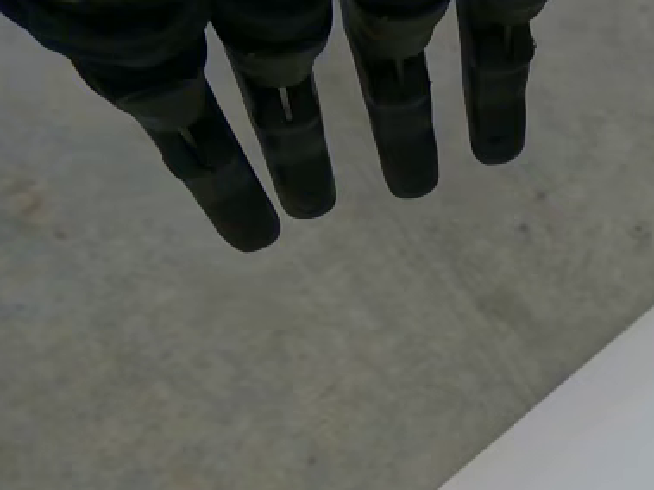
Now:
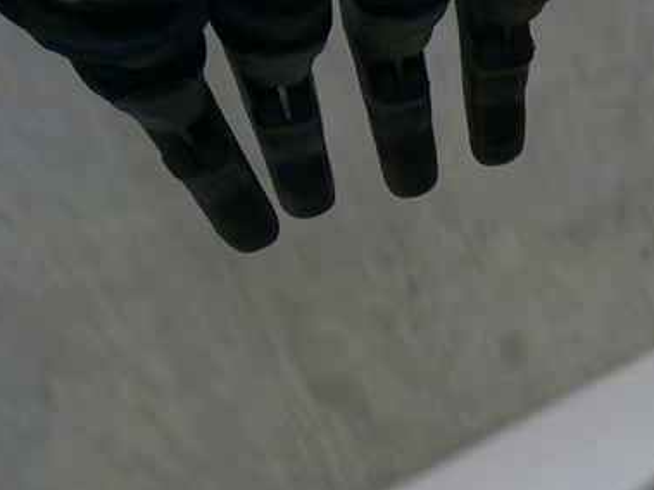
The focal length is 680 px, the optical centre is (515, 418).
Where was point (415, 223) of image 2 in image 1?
[532, 139]
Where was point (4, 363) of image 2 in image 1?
[247, 335]
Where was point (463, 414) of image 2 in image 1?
[609, 303]
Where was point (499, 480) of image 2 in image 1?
out of view
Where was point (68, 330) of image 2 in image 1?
[285, 299]
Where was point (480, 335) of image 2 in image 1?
[609, 228]
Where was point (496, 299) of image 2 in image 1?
[616, 191]
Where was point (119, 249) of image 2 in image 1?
[306, 222]
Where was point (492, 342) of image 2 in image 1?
[621, 232]
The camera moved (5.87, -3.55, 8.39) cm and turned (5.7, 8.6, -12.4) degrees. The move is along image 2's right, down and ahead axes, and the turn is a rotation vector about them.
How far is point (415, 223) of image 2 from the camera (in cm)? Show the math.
Match in image 1: (532, 139)
Lens distortion: small
Corrected for the turn = (532, 139) rotated by (-5.7, -8.6, 12.4) degrees = (482, 213)
Parallax in x = 482 − 415 = 67 px
Pixels from centre = 482 − 515 = -33 px
Depth = (focal length × move right − pixels from centre × move ahead) / parallax = (680 × 5.87 − (-33) × 8.39) / 67 = (3991.6 − (-276.87)) / 67 = 4268.47 / 67 = 63.7 cm
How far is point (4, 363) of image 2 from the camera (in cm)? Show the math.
Match in image 1: (247, 335)
Lens distortion: too large to triangulate
Depth ≈ 48.9 cm
